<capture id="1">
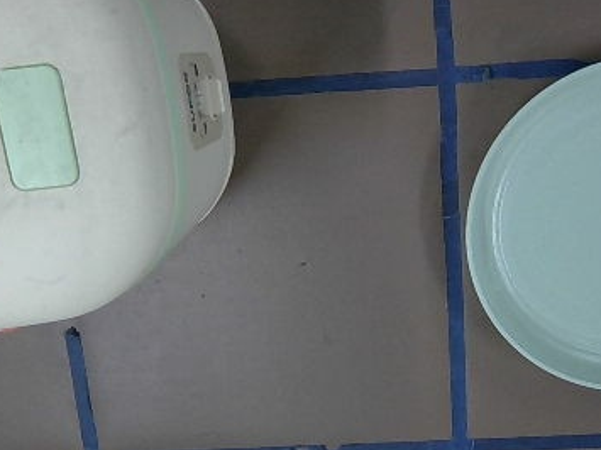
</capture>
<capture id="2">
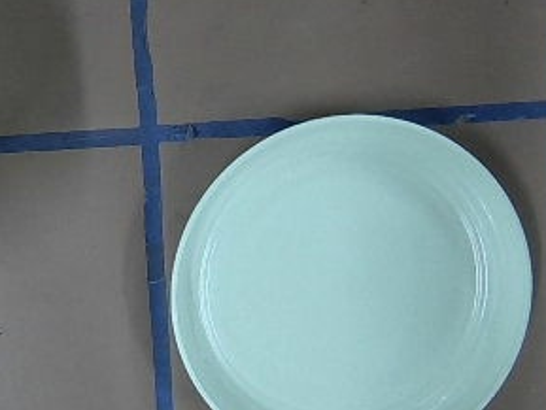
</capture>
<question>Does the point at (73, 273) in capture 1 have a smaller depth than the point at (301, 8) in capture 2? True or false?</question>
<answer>True</answer>
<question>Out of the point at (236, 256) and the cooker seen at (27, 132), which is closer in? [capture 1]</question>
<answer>The cooker seen at (27, 132)</answer>
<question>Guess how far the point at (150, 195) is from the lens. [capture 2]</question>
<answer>498 millimeters</answer>
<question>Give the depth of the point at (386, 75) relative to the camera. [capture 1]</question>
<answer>461 millimeters</answer>
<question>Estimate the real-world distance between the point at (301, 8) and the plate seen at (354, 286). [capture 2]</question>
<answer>161 millimeters</answer>
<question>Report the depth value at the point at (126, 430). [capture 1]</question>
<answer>540 millimeters</answer>
